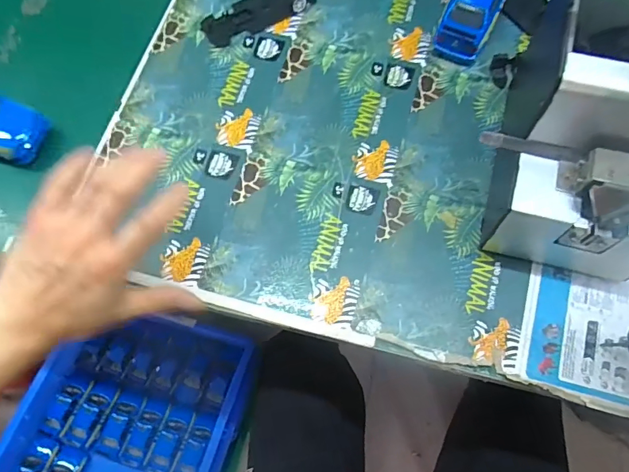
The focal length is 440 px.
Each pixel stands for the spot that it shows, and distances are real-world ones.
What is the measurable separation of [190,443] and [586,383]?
692mm

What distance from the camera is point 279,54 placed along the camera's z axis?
496mm

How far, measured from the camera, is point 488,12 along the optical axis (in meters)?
0.454

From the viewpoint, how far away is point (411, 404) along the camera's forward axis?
3.262ft

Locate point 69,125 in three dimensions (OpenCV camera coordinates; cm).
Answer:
(-26.0, -11.3, 50.4)

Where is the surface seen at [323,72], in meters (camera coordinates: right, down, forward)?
(0.011, -0.166, 0.482)

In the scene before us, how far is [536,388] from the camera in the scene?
333 mm

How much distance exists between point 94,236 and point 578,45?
16.01 inches

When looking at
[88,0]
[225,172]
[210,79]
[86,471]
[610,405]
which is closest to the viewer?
[610,405]

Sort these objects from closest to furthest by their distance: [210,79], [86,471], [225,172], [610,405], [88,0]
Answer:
[610,405], [225,172], [210,79], [88,0], [86,471]

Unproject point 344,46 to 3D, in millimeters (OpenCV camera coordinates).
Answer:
(33, -197, 495)

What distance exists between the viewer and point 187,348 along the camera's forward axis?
86.7cm

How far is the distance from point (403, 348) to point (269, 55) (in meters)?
0.339

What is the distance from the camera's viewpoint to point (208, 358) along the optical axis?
2.799ft

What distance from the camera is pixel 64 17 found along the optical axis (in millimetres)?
543

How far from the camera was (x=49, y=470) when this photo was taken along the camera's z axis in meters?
0.790

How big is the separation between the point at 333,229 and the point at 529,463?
36.0 centimetres

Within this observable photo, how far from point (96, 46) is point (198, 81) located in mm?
142

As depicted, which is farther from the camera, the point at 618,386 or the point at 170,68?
the point at 170,68

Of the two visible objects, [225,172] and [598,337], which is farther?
[225,172]

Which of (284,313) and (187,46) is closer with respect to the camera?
(284,313)

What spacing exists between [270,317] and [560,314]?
0.821 ft

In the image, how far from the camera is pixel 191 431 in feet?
2.615
